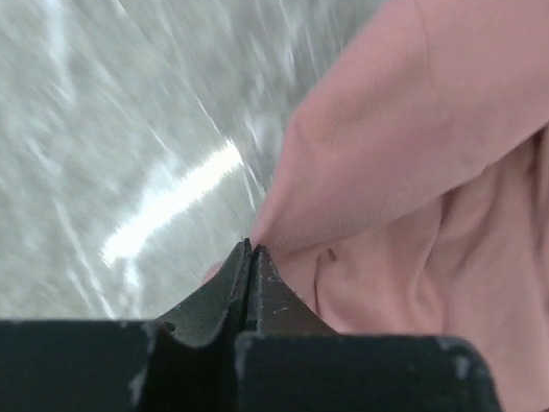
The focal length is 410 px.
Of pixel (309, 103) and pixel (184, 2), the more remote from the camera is pixel (184, 2).
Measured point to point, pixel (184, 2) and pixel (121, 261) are 18.1 cm apart.
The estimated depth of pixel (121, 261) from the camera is 28.7 cm.
